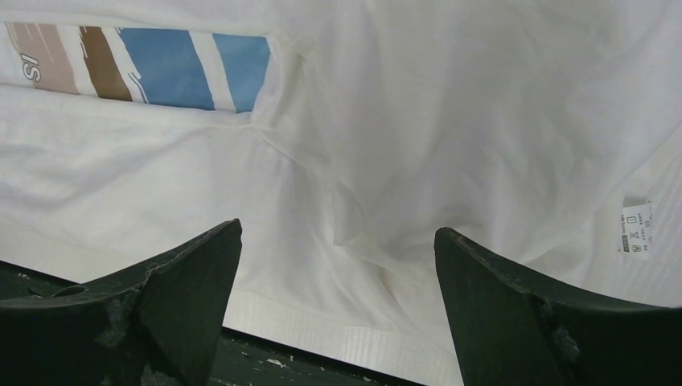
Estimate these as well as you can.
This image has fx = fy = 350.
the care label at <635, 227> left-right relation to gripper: right
